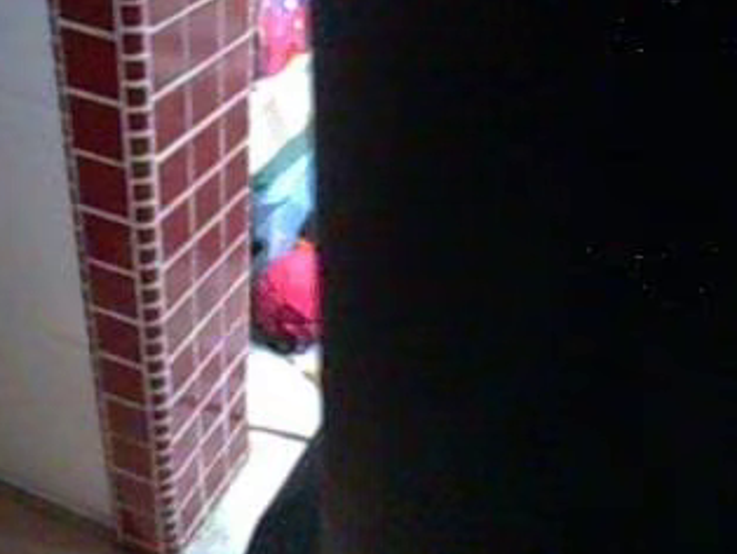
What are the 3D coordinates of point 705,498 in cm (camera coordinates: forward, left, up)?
(5.9, -2.1, -1.4)

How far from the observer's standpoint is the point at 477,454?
0.06 meters

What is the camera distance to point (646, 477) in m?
0.06

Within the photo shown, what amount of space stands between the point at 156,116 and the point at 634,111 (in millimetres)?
627

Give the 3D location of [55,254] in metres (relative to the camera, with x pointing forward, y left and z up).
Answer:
(0.754, 0.240, 0.018)

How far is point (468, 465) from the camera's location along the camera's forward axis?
63 millimetres

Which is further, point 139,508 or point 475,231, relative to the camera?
point 139,508

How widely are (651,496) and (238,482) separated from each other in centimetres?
100.8

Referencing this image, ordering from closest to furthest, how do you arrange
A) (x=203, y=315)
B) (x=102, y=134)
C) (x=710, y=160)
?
(x=710, y=160)
(x=102, y=134)
(x=203, y=315)

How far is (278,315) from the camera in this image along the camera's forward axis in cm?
119.1

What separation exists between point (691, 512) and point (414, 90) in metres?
0.03

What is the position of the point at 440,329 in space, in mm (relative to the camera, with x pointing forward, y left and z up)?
(60, -5, -3)

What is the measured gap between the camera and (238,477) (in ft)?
3.41

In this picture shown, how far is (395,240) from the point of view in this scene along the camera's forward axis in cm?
5.9

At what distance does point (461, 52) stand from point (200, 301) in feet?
2.55

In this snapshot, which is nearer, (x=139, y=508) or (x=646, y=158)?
(x=646, y=158)

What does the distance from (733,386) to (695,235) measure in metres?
0.01

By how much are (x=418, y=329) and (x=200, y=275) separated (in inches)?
29.66

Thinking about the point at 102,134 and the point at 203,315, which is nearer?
the point at 102,134

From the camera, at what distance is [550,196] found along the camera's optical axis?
0.177ft

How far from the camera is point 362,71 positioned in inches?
2.20

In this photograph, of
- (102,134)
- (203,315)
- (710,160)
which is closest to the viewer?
(710,160)

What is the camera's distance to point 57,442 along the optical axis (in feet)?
3.00
